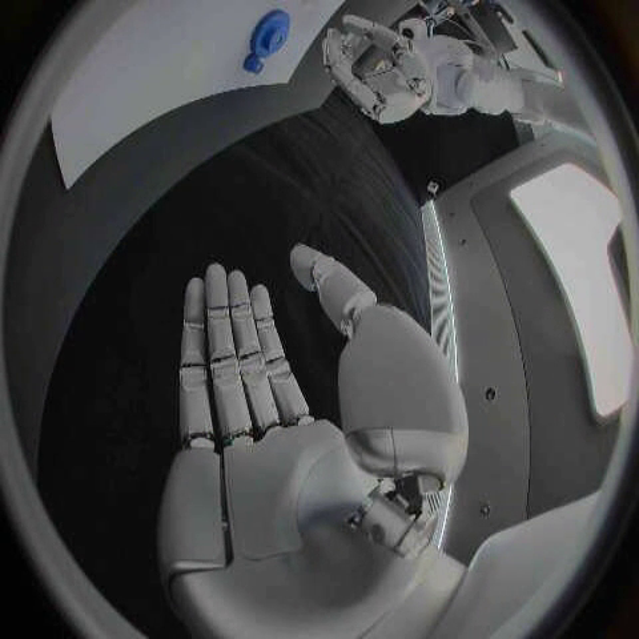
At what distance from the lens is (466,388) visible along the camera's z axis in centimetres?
94.4

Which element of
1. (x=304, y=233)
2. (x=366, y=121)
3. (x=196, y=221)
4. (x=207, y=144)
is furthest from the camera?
(x=366, y=121)

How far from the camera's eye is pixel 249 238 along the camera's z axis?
1.838 ft

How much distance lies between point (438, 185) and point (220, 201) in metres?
2.266

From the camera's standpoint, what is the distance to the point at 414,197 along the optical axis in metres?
1.694

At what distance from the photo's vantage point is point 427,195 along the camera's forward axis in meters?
1.717

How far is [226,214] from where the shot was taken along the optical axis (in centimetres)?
52.3

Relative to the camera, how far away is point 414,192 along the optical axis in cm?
176.0

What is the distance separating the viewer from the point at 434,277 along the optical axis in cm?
138.0

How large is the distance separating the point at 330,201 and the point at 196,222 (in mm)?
625

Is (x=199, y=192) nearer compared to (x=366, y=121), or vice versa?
(x=199, y=192)

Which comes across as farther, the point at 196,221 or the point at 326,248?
the point at 326,248

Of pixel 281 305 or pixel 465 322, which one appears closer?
pixel 281 305

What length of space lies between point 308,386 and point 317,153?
95.1 centimetres

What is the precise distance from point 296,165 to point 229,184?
0.353m

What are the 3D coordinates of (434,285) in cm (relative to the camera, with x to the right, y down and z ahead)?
(105.7, -23.1, 135.3)

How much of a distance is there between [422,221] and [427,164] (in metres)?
0.541

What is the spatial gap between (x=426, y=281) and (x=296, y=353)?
1365mm

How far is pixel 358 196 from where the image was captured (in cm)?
97.7

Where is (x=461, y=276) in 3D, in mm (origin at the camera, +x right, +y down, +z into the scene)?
(1256, -289, 1207)

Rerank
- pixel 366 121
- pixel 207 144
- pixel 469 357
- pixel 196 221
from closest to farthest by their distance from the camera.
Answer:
pixel 207 144 → pixel 196 221 → pixel 469 357 → pixel 366 121

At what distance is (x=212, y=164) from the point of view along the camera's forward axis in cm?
50.5

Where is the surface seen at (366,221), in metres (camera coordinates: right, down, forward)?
(0.310, -0.458, 0.971)
